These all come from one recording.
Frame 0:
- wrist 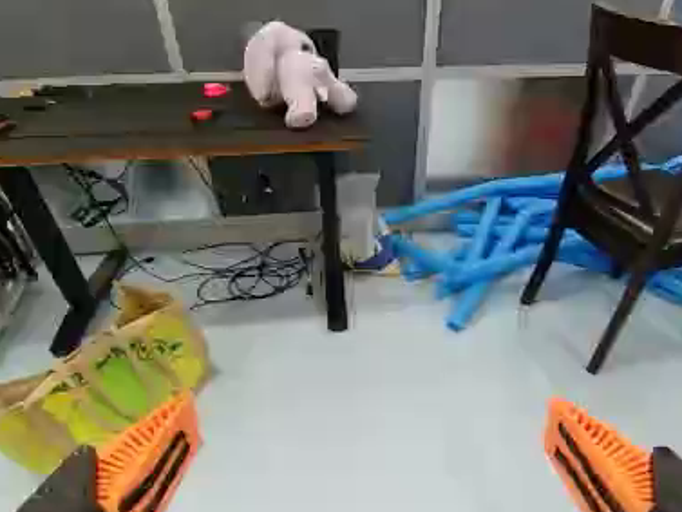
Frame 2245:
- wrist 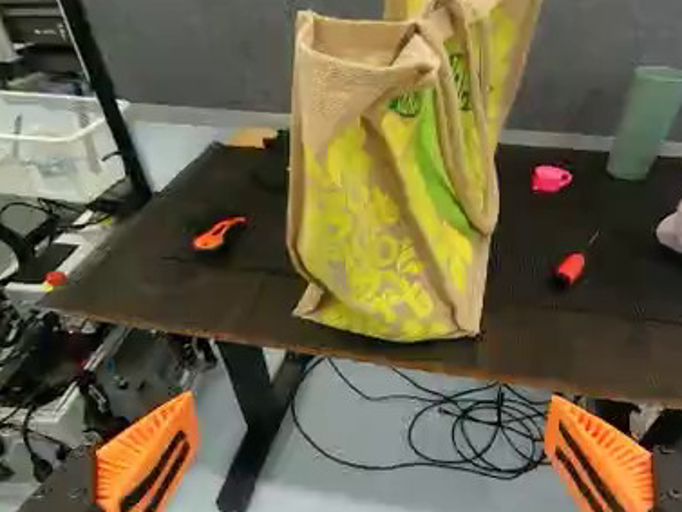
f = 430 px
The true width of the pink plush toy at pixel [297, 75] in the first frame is 26.3 cm.
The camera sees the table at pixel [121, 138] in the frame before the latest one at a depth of 102.7 cm.
